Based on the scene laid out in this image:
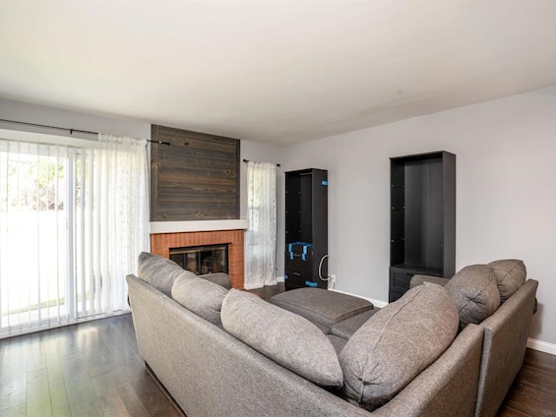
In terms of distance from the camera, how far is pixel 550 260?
2.70m

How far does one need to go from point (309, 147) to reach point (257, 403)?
4.20 m

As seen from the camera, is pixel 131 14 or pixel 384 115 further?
pixel 384 115

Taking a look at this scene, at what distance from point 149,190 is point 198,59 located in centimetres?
222

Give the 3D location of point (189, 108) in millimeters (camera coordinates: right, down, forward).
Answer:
(-978, -1104, 3305)

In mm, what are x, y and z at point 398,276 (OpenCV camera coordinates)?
(1345, 766, 3354)

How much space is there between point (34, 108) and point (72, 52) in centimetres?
159

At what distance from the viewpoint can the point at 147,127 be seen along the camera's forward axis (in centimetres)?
393

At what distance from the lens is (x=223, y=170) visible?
4.65 meters

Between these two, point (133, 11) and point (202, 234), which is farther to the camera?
point (202, 234)

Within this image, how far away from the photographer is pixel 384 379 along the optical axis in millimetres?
951

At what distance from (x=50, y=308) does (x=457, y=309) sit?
3.80 metres

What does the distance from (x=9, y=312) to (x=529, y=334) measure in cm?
507

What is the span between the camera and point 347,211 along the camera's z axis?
432 centimetres

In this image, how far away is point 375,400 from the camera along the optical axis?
0.97 meters

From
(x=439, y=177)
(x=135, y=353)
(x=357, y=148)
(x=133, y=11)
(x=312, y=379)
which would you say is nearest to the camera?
(x=312, y=379)

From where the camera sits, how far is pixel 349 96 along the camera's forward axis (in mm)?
2919

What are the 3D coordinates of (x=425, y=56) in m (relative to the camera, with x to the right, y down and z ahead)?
(1.06, -1.09, 2.14)

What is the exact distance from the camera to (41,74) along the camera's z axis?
242 centimetres

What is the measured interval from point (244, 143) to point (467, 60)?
3.33 meters

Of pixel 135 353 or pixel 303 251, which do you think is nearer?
pixel 135 353

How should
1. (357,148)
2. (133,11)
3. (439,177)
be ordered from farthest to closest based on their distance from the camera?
(357,148) > (439,177) > (133,11)

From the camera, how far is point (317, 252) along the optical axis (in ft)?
14.4
